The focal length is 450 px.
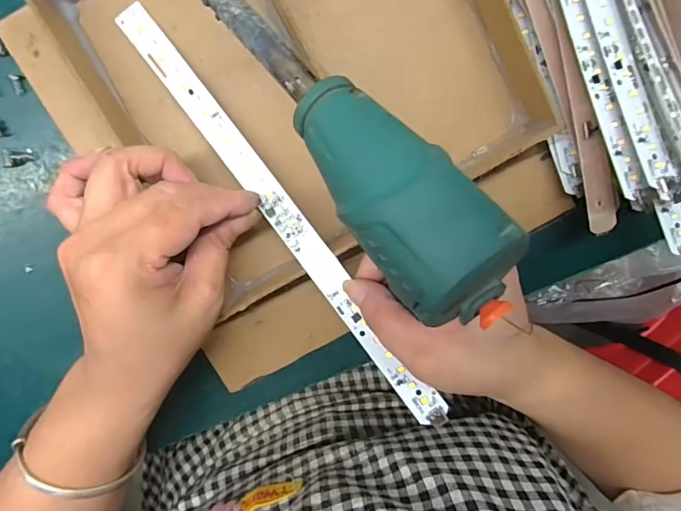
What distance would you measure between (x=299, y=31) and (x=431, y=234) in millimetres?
186

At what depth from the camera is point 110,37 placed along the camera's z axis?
0.834 feet

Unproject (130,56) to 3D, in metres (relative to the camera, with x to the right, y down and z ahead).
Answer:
(-0.122, -0.116, 0.257)

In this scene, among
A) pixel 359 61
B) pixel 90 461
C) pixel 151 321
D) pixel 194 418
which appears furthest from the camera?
pixel 194 418

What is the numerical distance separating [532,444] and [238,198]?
21.9 centimetres

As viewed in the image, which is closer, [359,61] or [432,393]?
[432,393]

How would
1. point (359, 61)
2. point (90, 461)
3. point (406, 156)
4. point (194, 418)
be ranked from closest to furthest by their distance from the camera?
point (406, 156) → point (90, 461) → point (359, 61) → point (194, 418)

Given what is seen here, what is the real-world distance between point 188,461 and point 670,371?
61.7 cm

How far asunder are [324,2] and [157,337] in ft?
0.682

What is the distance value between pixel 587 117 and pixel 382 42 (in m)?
0.124

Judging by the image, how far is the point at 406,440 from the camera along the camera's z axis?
258mm

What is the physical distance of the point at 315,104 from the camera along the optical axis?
0.503ft

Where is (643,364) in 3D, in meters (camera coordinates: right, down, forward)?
(0.438, 0.158, 0.647)

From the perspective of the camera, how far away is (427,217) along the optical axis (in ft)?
0.442

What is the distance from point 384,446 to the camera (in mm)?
253

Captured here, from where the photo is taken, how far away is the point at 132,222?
20.5 cm

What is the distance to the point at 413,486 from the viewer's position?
0.743 ft

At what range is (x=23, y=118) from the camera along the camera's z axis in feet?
0.863

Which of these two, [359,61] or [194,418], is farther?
[194,418]

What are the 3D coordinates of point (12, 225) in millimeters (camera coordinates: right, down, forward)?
(-201, -19, 273)

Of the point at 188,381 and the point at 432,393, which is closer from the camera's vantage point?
the point at 432,393

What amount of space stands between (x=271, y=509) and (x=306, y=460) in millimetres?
39

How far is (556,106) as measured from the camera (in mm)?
258
